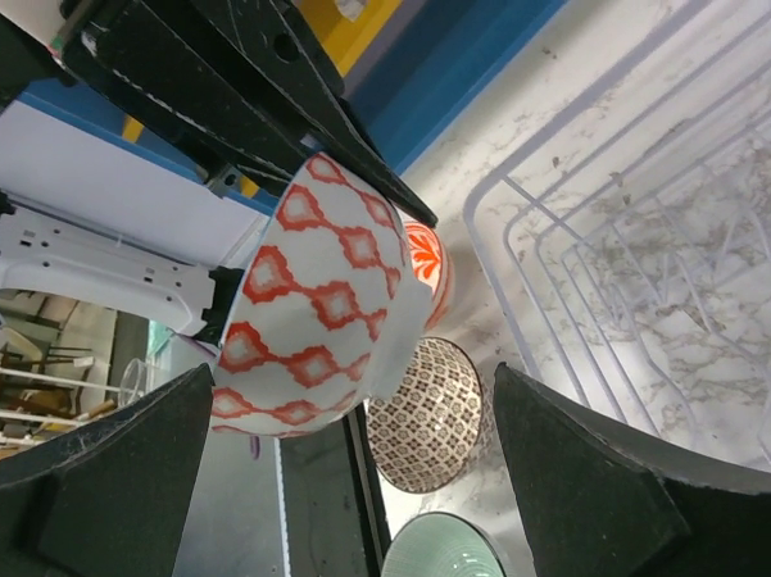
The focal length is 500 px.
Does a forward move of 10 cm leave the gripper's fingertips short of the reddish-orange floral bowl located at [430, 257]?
Yep

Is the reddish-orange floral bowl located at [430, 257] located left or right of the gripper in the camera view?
right

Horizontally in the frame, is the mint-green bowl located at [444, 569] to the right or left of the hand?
right

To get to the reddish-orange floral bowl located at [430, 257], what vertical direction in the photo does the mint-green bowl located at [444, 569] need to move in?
up

